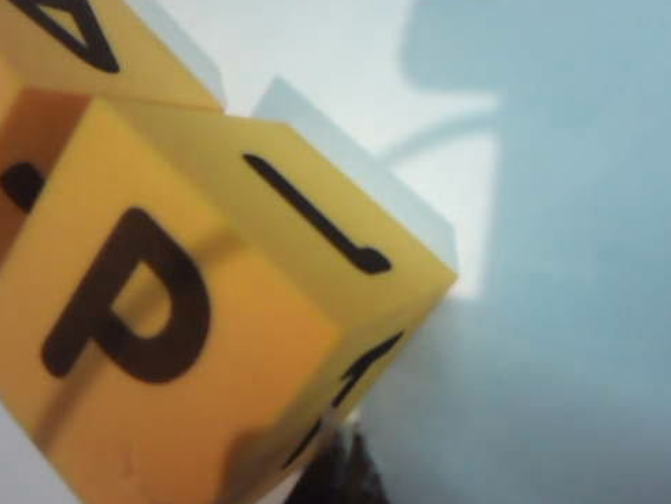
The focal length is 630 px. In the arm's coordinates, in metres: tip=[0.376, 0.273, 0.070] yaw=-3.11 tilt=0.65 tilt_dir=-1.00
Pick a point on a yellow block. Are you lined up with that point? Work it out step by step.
Yellow block: pixel (203, 295)
Where the gripper would land if lowered straight down: (423, 390)
Offset right in the picture ≈ -0.012 m
Offset up in the picture ≈ 0.025 m
Picture right, in the arm's axes = (cos(yaw), sin(yaw)) = (cos(-3.11), sin(-3.11)) = (-1.000, -0.032)
Picture up, in the arm's axes = (-sin(yaw), cos(yaw)) = (0.032, -1.000)
Move = offset right × picture right + offset up × picture up = -0.012 × (-1.000, -0.032) + 0.025 × (0.032, -1.000) = (0.013, -0.025) m
Goal = tip + move = (0.376, 0.273) + (0.013, -0.025) = (0.389, 0.248) m
Length of the move = √(0.013² + (-0.025)²) = 0.028 m
Lined up (within 0.02 m)? 0.028 ≥ 0.02, so no
